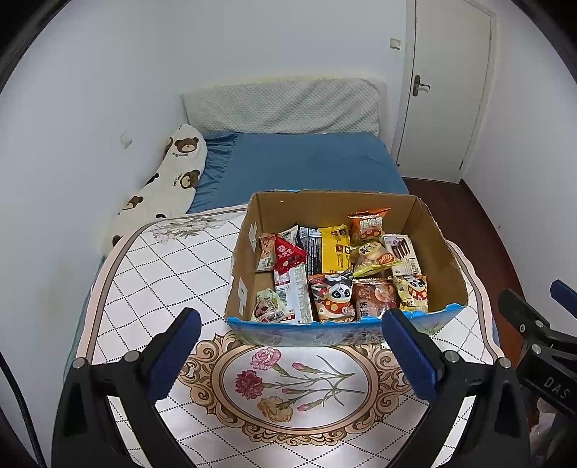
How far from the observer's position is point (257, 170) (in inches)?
47.47

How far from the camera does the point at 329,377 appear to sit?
28.2 centimetres

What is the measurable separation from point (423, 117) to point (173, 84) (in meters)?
1.93

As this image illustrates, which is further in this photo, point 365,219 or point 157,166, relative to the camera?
point 157,166

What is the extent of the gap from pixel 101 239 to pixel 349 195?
3.510ft

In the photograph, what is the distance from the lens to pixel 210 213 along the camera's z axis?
57.7 centimetres

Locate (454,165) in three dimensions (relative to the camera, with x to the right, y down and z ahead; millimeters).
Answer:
(1625, -759, 1648)

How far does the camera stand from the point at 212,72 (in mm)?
1166

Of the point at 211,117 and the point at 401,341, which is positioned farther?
the point at 211,117

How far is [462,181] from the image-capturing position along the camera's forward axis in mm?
1740

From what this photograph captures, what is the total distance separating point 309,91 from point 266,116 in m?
0.35

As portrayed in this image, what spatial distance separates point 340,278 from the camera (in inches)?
13.08

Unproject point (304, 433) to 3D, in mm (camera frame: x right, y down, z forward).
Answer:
(23, 275, 233)

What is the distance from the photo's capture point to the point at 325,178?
113.9 cm

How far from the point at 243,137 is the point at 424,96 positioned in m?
1.44

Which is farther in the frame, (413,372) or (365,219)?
(365,219)

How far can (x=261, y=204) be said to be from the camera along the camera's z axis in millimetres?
419
